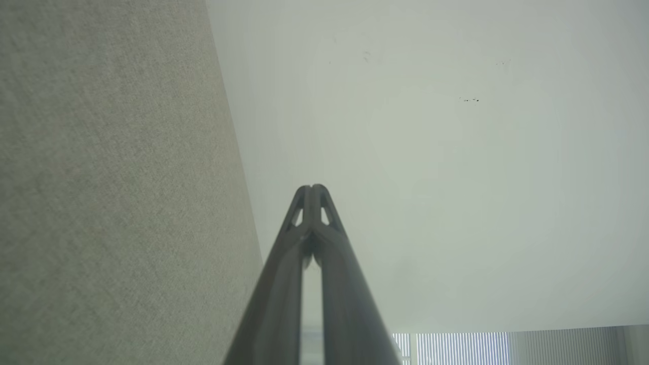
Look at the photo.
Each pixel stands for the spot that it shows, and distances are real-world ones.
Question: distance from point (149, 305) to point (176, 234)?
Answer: 59 mm.

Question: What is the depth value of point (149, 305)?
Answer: 188 mm.

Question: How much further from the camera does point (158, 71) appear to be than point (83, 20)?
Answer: 64 mm.

